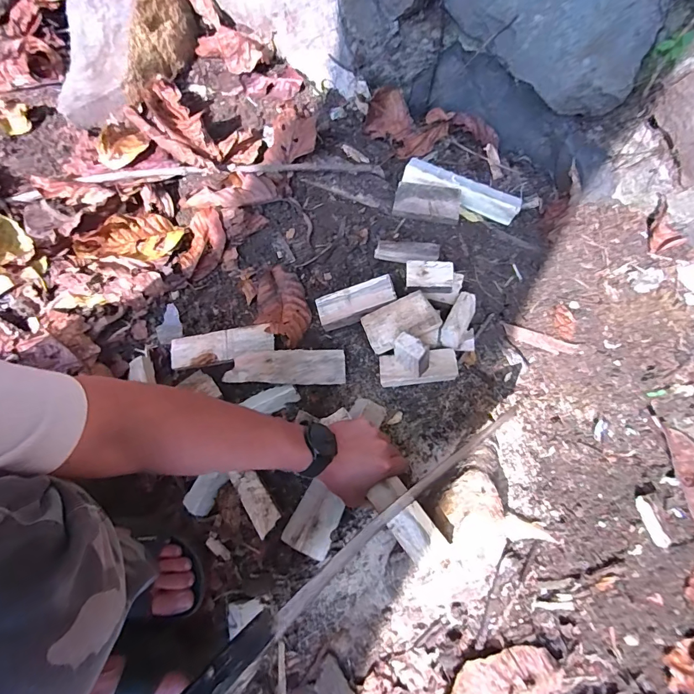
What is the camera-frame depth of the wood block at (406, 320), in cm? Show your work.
Edges: (370, 345), (439, 312)
Physical span across the view ≈ 10.7 cm
Span in pixels = √((439 − 370)² + (345 − 312)²) = 76 px
Focal length ≈ 400 px
Distance = focal length × physical span ÷ span in pixels = 400 × 10.7 ÷ 76 = 56.3 cm
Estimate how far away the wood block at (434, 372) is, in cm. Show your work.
Edges: (379, 372), (457, 363)
Physical span across the view ≈ 11.3 cm
Span in pixels = √((457 − 379)² + (372 − 363)²) = 79 px
Distance = focal length × physical span ÷ span in pixels = 400 × 11.3 ÷ 79 = 57.2 cm
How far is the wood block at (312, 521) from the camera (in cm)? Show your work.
Edges: (333, 493), (300, 553)
Physical span across the view ≈ 8.9 cm
Span in pixels = √((333 − 300)² + (553 − 493)²) = 68 px
Distance = focal length × physical span ÷ span in pixels = 400 × 8.9 ÷ 68 = 52.4 cm
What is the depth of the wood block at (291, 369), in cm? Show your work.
Edges: (224, 374), (346, 374)
Physical span across the view ≈ 17.6 cm
Span in pixels = 346 − 224 = 122 px
Distance = focal length × physical span ÷ span in pixels = 400 × 17.6 ÷ 122 = 57.7 cm
